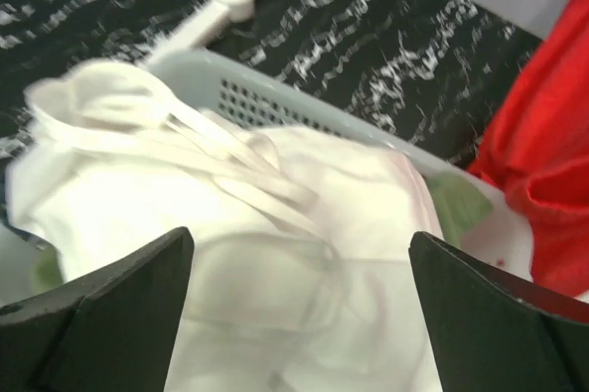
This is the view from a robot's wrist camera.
Q: Hey, can you tell me whether the basket near <207, 81> is to the left of the gripper? Return a boolean.
A: True
Q: Determine whether the gripper fingers lie to the left or right of the red cloth near <547, 152> in image coordinates.
A: left
Q: Picture-wise, does getting the basket near <207, 81> to the red cloth near <547, 152> require moving it down or up?
A: down
Q: With a forward move of 41 centimeters, do the fingertips end up short of where they'd be level with the basket near <207, 81>? Return a boolean.
A: False
